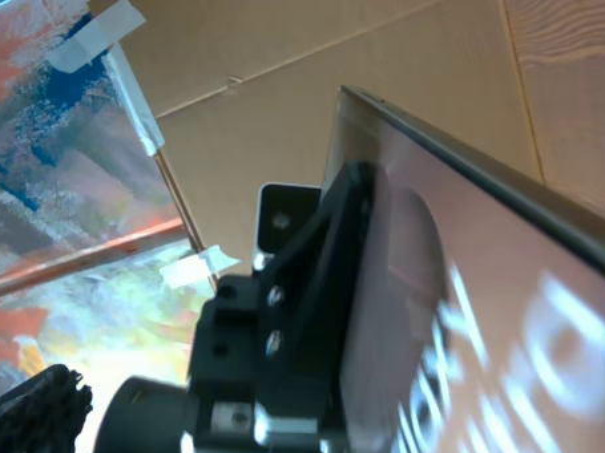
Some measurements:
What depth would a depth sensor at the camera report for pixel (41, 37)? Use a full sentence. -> The camera depth at pixel (41, 37) is 711 mm.
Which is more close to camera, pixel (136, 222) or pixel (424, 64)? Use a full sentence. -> Of pixel (136, 222) and pixel (424, 64), nearest the camera position is pixel (424, 64).
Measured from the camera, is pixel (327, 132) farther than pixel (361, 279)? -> yes
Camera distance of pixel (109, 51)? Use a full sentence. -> Measured from the camera, pixel (109, 51) is 707 mm away.
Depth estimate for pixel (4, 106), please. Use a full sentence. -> In camera coordinates, pixel (4, 106) has a depth of 755 mm.
